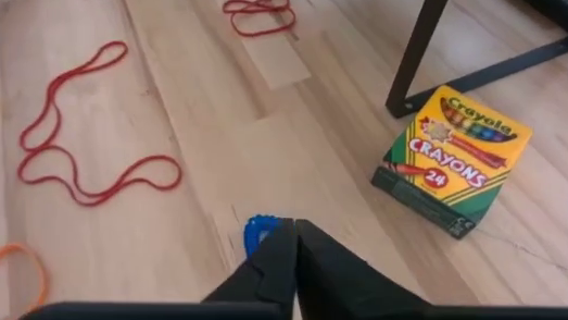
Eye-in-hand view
The surface at (156, 57) has a depth from the camera of 13 inches.
The range from the camera to the surface at (193, 244) is 9 inches.
Measured point to point, the surface at (274, 102) and the surface at (181, 17) are 6 inches apart.
The surface at (274, 102) appears at a camera distance of 12 inches.
From where the picture was taken, the surface at (181, 17) is about 15 inches away.
